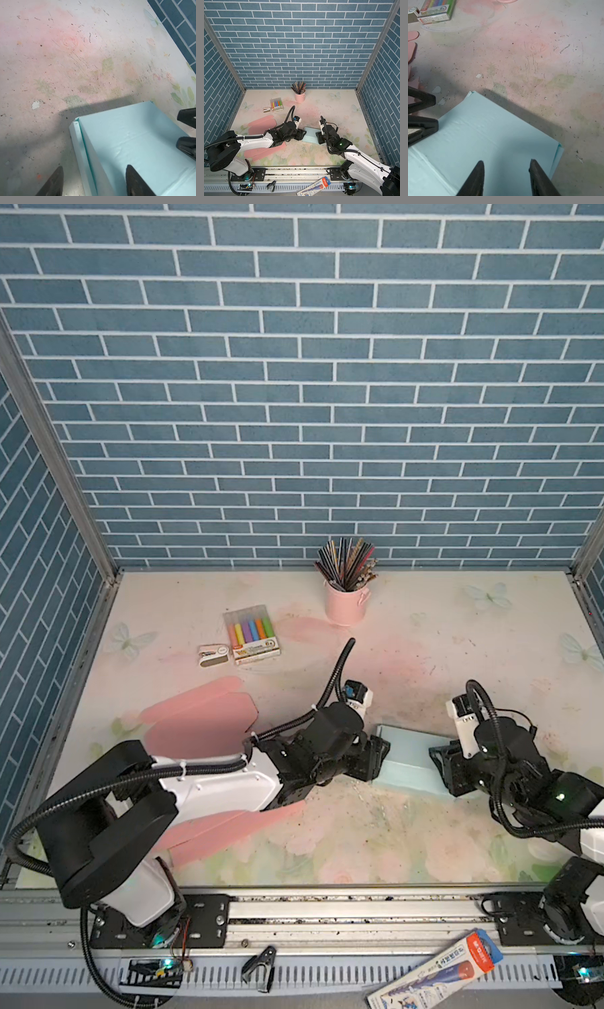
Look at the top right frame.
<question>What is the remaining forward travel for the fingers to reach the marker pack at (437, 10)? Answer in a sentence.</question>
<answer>Looking down the gripper's axis, the fingertips are behind the marker pack at (437, 10) by 34.6 cm.</answer>
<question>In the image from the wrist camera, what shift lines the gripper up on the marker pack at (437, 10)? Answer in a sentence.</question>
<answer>Depth aside, aligning with the marker pack at (437, 10) needs a move of 19.5 cm to the left and 16.8 cm up.</answer>
